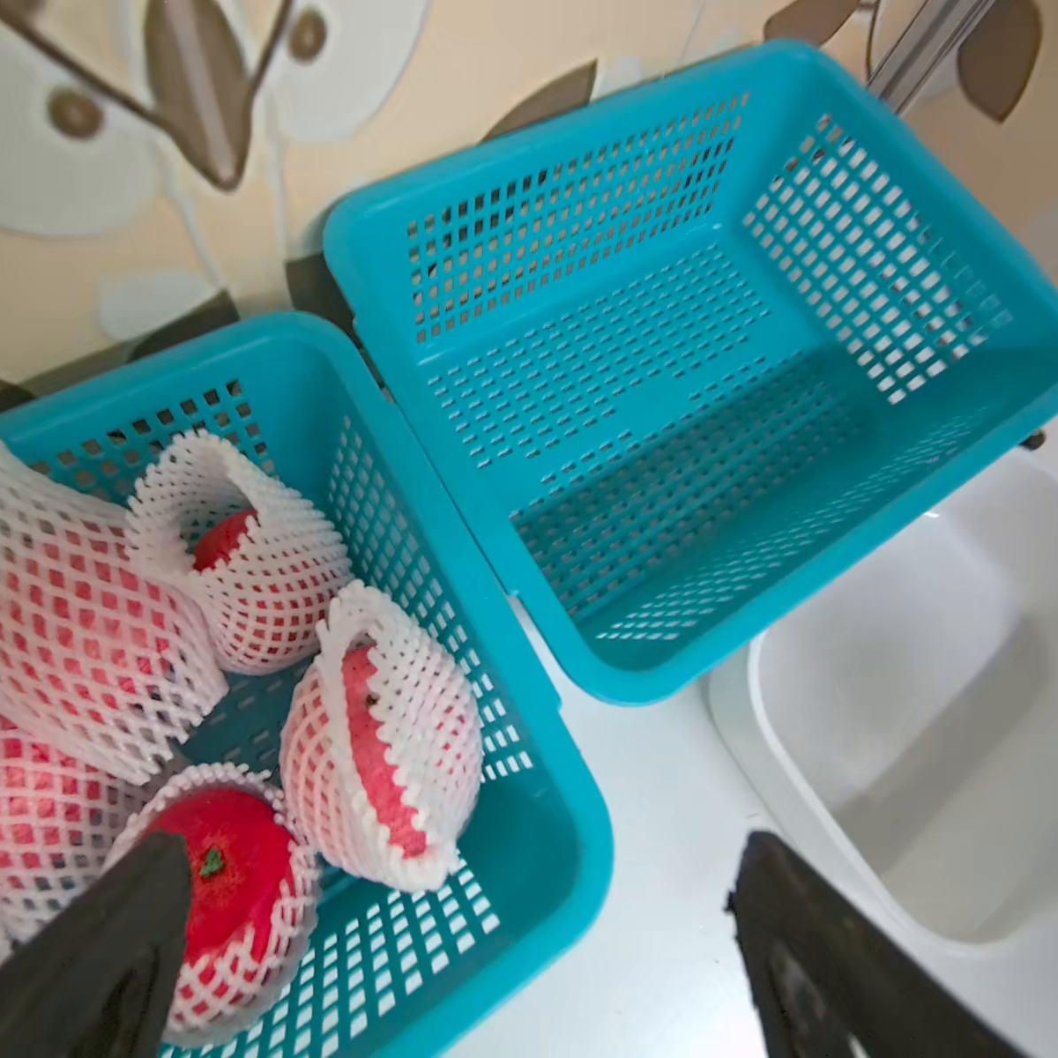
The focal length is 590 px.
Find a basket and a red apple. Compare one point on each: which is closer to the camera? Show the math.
Basket: at (710, 336), depth: about 42.1 cm
Red apple: at (369, 747), depth: about 19.4 cm
Compare the depths: 19.4 < 42.1
Answer: red apple
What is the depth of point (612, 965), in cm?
28.8
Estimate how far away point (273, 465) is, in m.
0.310
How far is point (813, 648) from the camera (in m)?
0.354
